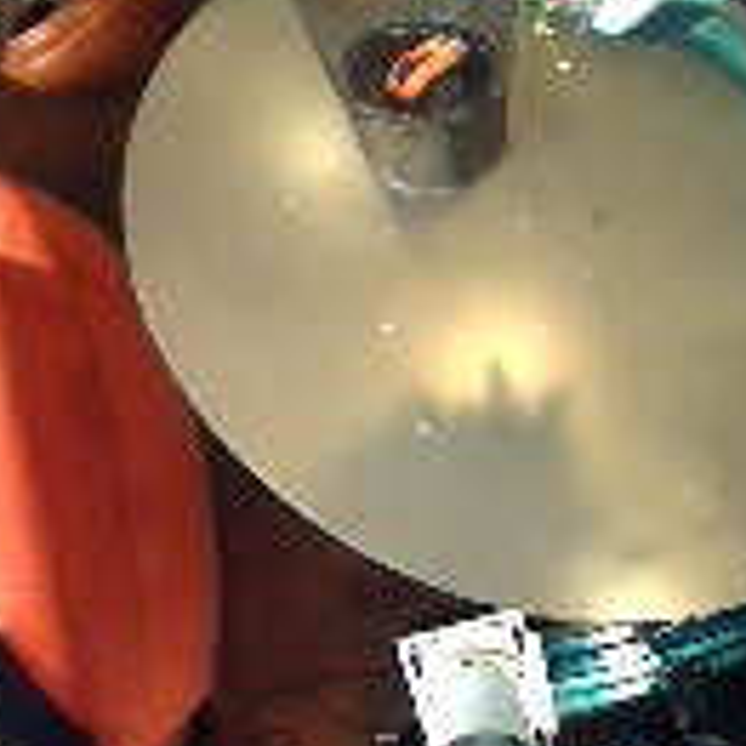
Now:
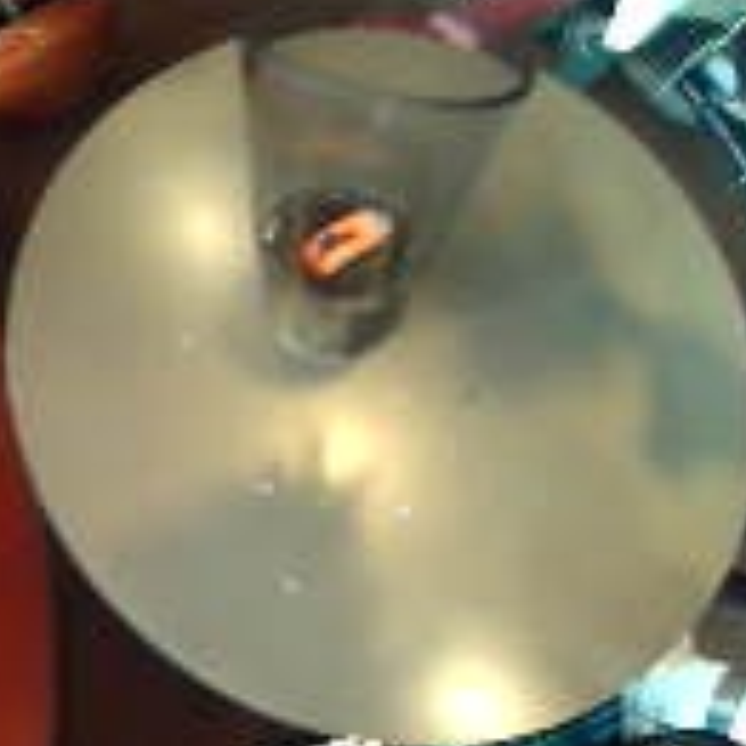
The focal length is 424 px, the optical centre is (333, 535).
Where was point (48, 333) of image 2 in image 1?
[159, 228]
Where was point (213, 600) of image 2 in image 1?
[341, 452]
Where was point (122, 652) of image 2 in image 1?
[279, 558]
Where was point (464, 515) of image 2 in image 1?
[611, 346]
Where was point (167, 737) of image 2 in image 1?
[323, 640]
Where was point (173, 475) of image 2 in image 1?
[292, 331]
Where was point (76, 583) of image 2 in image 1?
[233, 496]
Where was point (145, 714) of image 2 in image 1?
[301, 618]
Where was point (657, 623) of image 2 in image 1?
out of view
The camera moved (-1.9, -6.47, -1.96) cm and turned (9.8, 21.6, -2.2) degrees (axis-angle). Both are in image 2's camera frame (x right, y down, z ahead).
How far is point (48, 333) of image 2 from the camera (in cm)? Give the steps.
Match in image 1: (159, 228)
Lens distortion: too large to triangulate
Depth ~ 31.4 cm
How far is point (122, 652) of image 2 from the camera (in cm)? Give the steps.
Match in image 1: (279, 558)
Lens distortion: too large to triangulate
Depth ~ 99.5 cm
